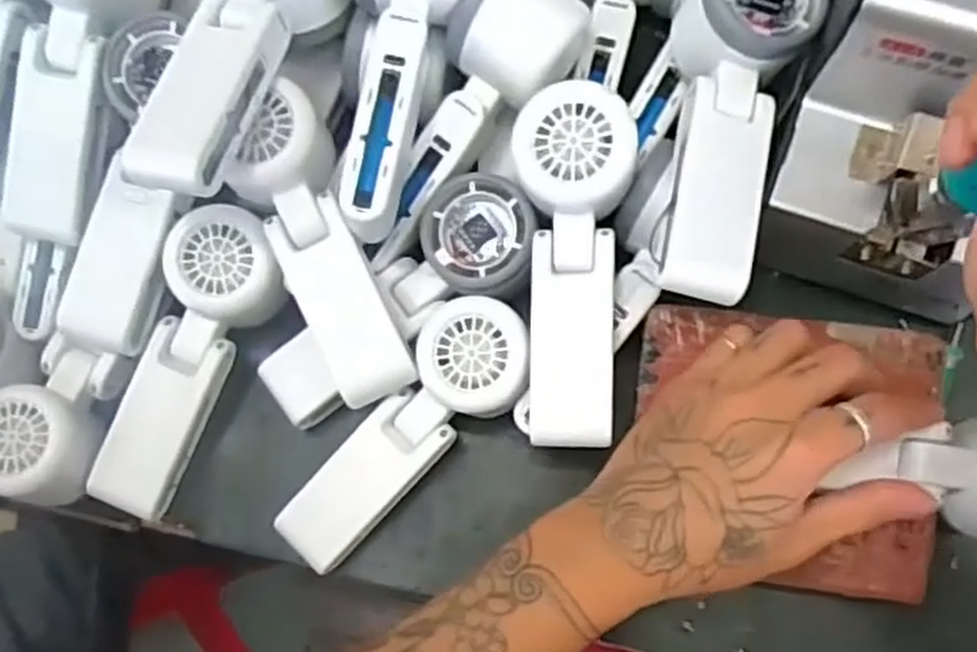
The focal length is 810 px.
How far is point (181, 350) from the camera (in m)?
0.412
